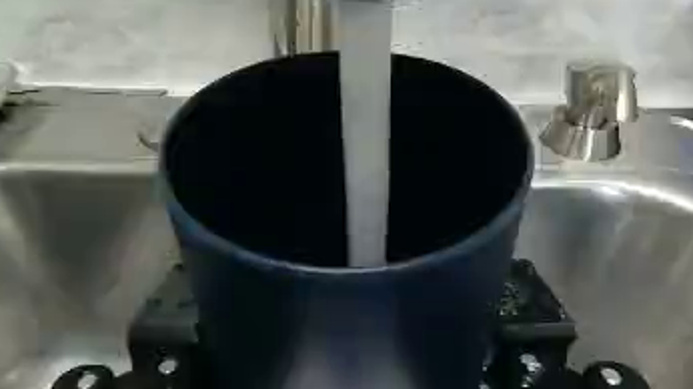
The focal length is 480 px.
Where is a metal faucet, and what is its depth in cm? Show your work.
Location: (581, 129)
Edge pixels: (575, 159), (613, 62)
Span in pixels = sqrt((613 - 575)^2 + (159 - 62)^2) = 104 px
Physical span ≈ 6.9 cm
Depth = focal length * physical span / span in pixels = 480 * 6.9 / 104 = 31.8 cm
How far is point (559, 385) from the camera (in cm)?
12.2
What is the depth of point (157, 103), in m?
0.41
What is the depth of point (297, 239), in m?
0.15
